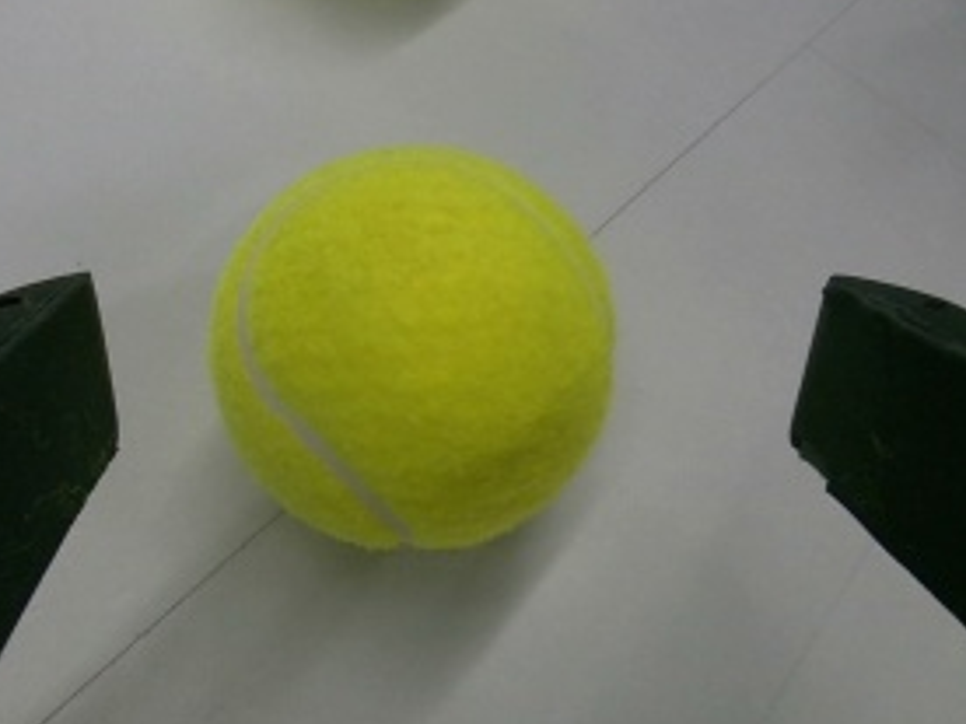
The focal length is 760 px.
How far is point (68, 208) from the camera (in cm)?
17.2
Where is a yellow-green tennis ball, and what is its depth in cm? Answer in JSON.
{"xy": [414, 323], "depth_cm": 9.8}
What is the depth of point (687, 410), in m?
0.172
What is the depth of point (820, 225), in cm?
20.5
